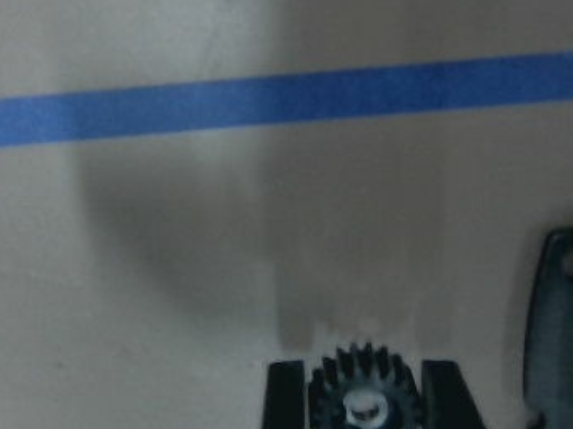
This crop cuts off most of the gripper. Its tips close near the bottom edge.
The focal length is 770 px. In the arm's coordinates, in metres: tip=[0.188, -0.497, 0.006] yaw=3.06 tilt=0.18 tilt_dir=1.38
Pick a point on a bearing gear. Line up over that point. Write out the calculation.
Bearing gear: at (365, 404)
Spot straight below the gripper: (362, 408)
Error right in the picture ≈ 0.001 m
Error up in the picture ≈ 0.006 m
Picture right, in the arm's axes = (cos(yaw), sin(yaw)) = (cos(3.06), sin(3.06)) = (-0.997, 0.082)
Picture up, in the arm's axes = (-sin(yaw), cos(yaw)) = (-0.082, -0.997)
Move = error right × picture right + error up × picture up = 0.001 × (-0.997, 0.082) + 0.006 × (-0.082, -0.997) = (-0.001, -0.006) m
New position = tip + move = (0.188, -0.497) + (-0.001, -0.006) = (0.187, -0.503) m
Length of the move = √((-0.001)² + (-0.006)²) = 0.006 m
Lined up before moving (within 0.02 m)? 0.006 < 0.02, so yes
